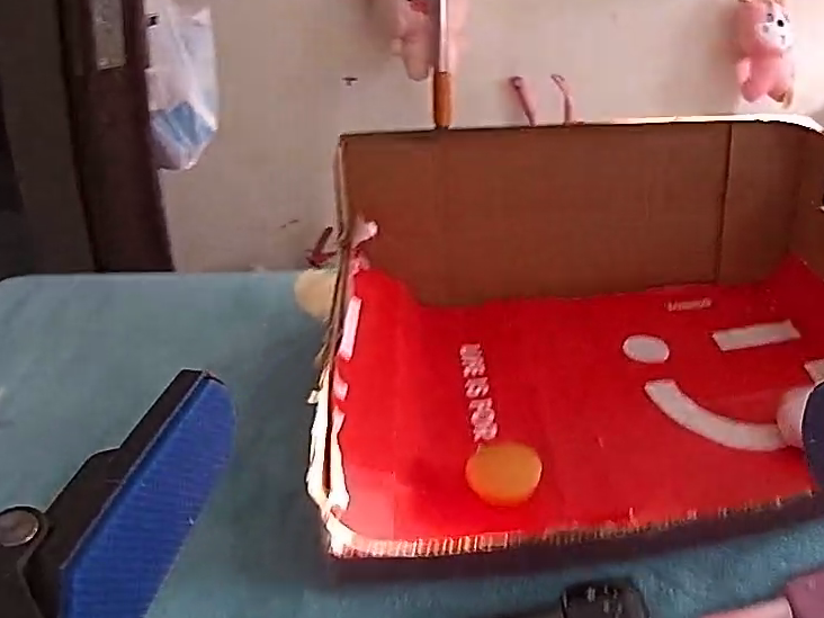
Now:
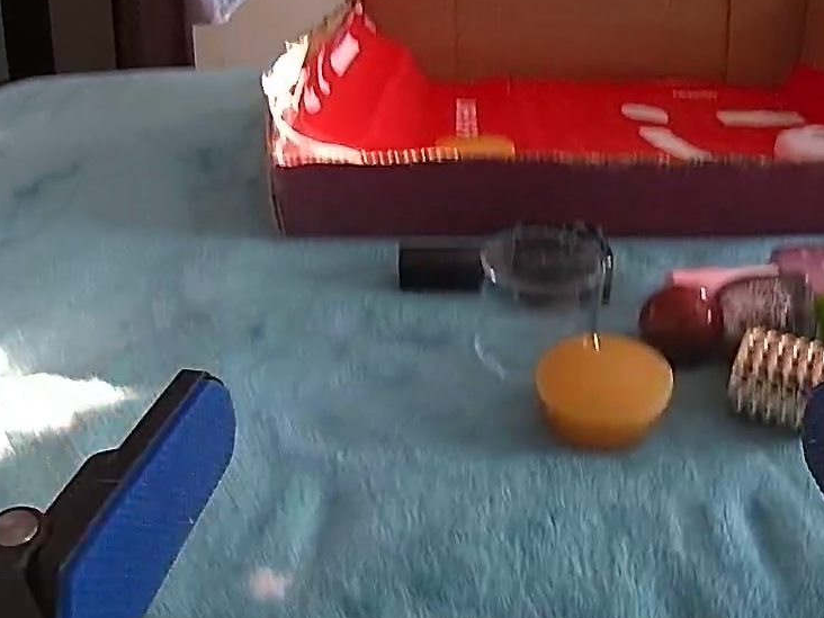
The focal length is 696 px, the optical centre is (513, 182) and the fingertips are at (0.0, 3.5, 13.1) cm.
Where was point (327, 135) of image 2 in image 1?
[363, 470]
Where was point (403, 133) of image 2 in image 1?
[421, 413]
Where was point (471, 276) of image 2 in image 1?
out of view
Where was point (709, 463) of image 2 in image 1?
out of view
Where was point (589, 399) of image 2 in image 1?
out of view
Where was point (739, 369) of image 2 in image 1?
out of view
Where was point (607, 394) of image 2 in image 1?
out of view
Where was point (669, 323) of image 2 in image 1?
out of view
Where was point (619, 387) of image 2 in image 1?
out of view
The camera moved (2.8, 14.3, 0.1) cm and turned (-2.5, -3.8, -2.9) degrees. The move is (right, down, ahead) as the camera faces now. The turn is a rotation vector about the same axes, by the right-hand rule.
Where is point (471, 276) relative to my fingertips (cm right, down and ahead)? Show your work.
Match in image 1: out of view, so can't triangulate
Depth: about 24.4 cm
Right of the camera = (x - centre x) * depth / focal length = (471 - 513) * 24.4 / 696 = -1.5 cm
Down from the camera = (y - centre y) * depth / focal length = (276 - 182) * 24.4 / 696 = 3.3 cm
Offset = (right, down, depth) - fingertips = (-1.5, 3.3, 24.4) - (0.0, 3.5, 13.1) = (-1.5, -0.2, 11.3) cm
Between the fingers? no
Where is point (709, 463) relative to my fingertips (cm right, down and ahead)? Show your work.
Match in image 1: out of view, so can't triangulate
Depth: about 16.9 cm
Right of the camera: about 5.2 cm
Down from the camera: about 7.5 cm
Offset = (right, down, depth) - fingertips = (5.2, 7.5, 16.9) - (0.0, 3.5, 13.1) = (5.2, 4.0, 3.8) cm
Between the fingers? no
